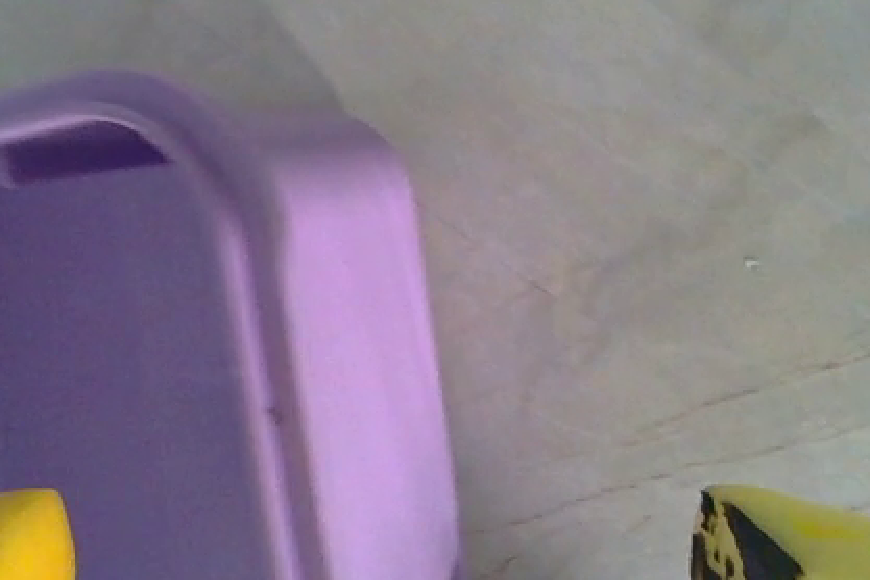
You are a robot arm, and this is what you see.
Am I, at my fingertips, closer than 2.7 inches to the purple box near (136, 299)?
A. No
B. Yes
A.
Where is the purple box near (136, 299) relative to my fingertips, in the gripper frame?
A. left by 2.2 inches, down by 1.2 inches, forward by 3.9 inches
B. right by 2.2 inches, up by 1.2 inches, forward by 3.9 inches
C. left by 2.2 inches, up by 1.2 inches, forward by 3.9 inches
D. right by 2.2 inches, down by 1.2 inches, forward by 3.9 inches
A.
